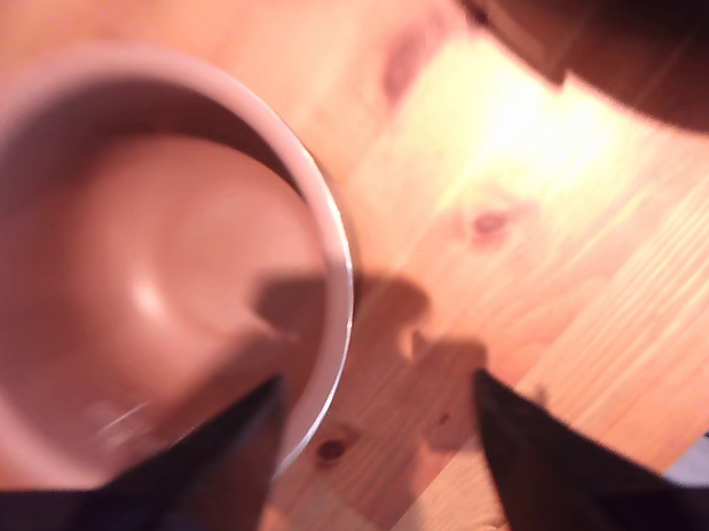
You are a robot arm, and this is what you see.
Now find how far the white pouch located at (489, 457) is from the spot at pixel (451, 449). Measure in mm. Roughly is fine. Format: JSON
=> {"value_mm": null}
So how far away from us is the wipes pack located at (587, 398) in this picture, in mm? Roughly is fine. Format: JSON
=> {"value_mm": null}
